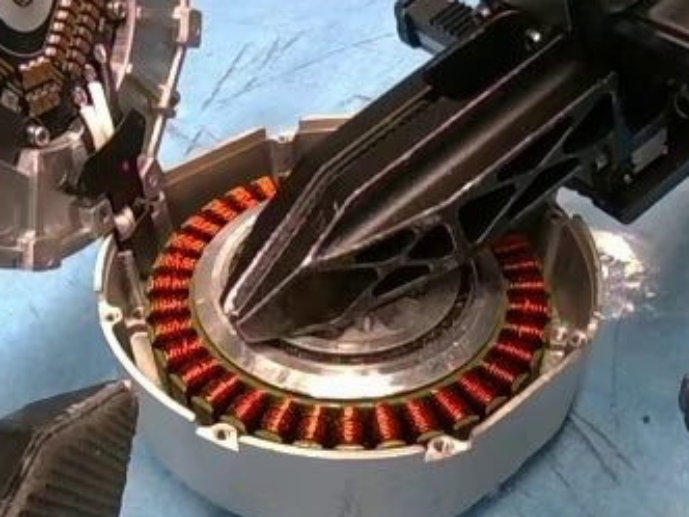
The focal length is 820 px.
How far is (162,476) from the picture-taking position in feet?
0.513

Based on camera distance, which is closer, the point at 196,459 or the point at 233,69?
the point at 196,459

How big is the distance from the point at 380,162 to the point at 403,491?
54 mm

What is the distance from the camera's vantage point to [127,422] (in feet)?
0.328

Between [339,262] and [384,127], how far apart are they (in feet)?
0.084

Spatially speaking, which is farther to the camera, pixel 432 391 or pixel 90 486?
pixel 432 391

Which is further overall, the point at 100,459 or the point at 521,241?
the point at 521,241

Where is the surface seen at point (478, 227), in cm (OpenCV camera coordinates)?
(2.3, -0.5, 14.4)

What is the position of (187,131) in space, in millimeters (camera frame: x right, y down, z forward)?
(-47, -38, 250)

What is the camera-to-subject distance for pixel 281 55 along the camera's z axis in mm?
290

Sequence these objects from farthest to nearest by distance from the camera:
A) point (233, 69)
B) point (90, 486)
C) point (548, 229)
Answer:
point (233, 69) → point (548, 229) → point (90, 486)

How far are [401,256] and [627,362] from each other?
6.9 centimetres

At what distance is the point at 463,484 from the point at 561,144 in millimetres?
60

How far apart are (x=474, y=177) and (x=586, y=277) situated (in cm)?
3.5

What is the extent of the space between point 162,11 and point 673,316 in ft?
0.430

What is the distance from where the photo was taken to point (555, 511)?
5.87 inches

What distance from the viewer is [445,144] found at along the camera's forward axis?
13.8 centimetres

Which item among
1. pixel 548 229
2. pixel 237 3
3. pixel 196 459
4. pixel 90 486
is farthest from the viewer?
pixel 237 3

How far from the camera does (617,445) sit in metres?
0.161

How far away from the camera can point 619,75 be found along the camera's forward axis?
0.457 ft

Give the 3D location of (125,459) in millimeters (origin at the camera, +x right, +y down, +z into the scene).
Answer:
(-27, 25, 98)

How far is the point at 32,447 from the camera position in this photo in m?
0.076

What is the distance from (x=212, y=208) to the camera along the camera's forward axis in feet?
0.588
